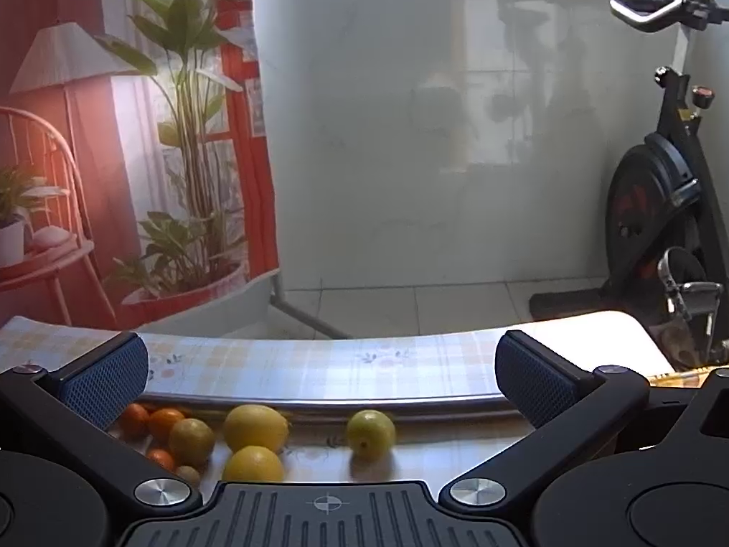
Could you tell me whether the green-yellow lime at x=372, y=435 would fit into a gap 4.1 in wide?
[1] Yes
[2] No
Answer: 1
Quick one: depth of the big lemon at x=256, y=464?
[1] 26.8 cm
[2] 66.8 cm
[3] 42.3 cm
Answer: 3
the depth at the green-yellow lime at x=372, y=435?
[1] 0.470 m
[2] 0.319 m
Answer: 1
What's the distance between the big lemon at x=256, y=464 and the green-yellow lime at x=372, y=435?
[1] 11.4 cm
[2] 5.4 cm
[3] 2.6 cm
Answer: 1
